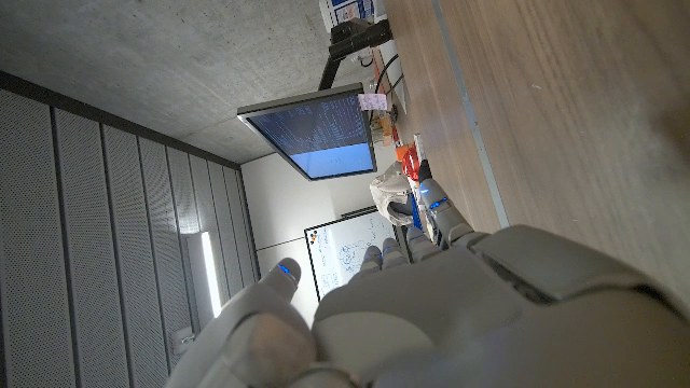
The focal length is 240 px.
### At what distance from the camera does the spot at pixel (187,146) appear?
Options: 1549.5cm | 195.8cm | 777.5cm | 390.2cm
195.8cm

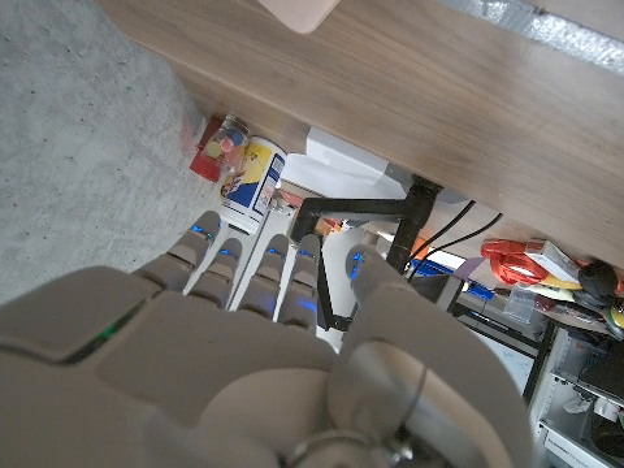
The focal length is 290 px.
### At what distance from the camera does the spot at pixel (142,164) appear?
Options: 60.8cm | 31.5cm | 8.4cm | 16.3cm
60.8cm

